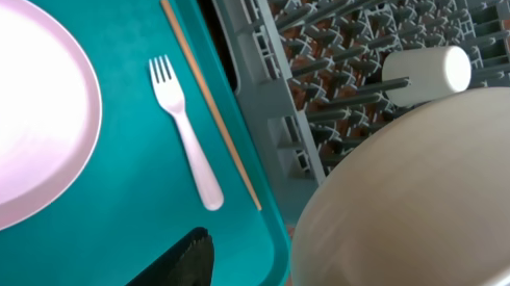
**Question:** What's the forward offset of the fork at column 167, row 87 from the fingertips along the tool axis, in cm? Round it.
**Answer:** About 24 centimeters.

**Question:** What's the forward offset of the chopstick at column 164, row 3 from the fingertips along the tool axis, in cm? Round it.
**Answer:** About 28 centimeters.

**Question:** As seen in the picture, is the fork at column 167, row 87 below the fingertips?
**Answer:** No.

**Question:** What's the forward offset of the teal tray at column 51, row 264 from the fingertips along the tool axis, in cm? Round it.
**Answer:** About 12 centimeters.

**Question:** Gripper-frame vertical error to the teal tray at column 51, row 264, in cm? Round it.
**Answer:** Down 15 centimeters.

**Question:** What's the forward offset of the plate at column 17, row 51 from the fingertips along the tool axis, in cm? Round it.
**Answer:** About 19 centimeters.

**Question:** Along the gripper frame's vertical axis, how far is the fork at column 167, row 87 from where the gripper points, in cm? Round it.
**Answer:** Down 4 centimeters.

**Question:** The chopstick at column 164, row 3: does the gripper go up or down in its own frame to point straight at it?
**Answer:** Up.

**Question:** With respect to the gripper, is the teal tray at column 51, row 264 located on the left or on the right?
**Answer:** Left.

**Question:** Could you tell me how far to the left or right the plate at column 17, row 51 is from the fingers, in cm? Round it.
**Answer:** Left 21 centimeters.

